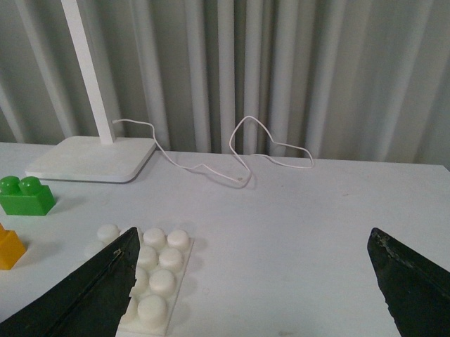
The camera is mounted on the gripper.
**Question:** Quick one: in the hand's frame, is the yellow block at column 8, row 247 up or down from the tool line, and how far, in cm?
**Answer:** For the arm to point straight at the yellow block at column 8, row 247, its up/down shift in the end effector's frame is 18.0 centimeters down.

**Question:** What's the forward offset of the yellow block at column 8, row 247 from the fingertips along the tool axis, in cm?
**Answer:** Close to 17.0 centimeters.

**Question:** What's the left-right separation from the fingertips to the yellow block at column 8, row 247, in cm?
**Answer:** 27.3 centimeters to the left to line up with the yellow block at column 8, row 247.

